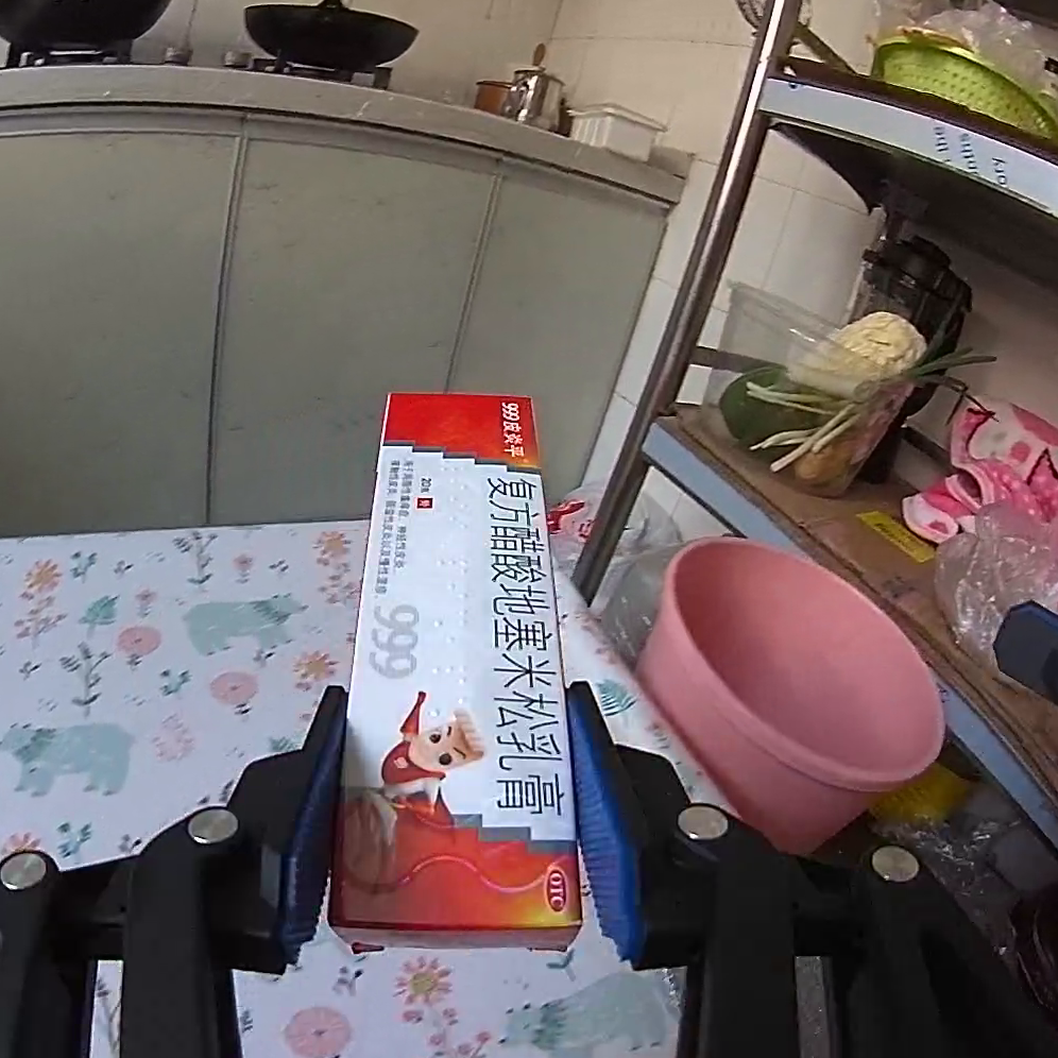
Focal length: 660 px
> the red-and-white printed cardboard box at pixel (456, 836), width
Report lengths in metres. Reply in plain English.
Width-wise, the red-and-white printed cardboard box at pixel (456, 836) comes in at 0.039 m.
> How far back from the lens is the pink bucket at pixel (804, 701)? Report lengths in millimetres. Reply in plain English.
From the viewpoint of this photo, the pink bucket at pixel (804, 701) is 480 mm away.
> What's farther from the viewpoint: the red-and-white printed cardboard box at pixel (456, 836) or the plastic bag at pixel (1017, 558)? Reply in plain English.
Ranking the red-and-white printed cardboard box at pixel (456, 836) and the plastic bag at pixel (1017, 558) by depth, the farther comes out as the plastic bag.
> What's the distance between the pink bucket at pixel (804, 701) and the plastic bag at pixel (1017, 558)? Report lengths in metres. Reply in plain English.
Measured point to point, the pink bucket at pixel (804, 701) and the plastic bag at pixel (1017, 558) are 0.225 m apart.
